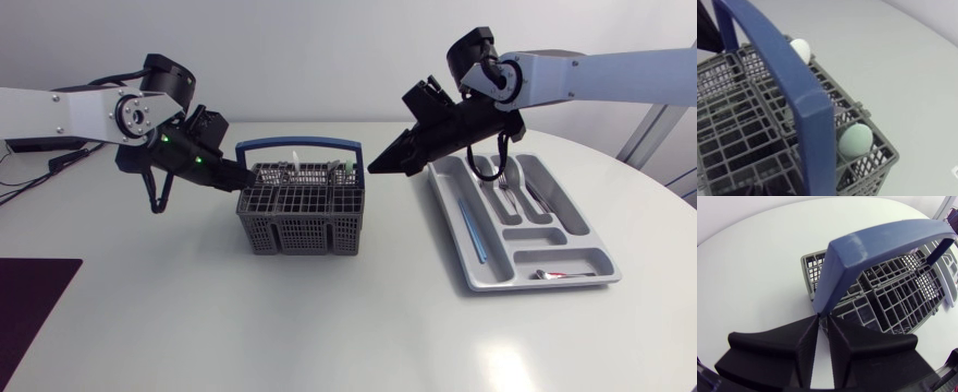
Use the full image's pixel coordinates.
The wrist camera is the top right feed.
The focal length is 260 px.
> Would the surface at (x=845, y=1) be more than 0.5 m from the camera in this shot?
1. No
2. Yes
2
> Estimate how far from the lens the surface at (x=763, y=170) is.
1. 0.183 m
2. 0.639 m
3. 0.098 m
4. 0.342 m
1
> Which one's nearer, the blue handle at (x=790, y=90) or the surface at (x=863, y=131)?
1. the blue handle at (x=790, y=90)
2. the surface at (x=863, y=131)
1
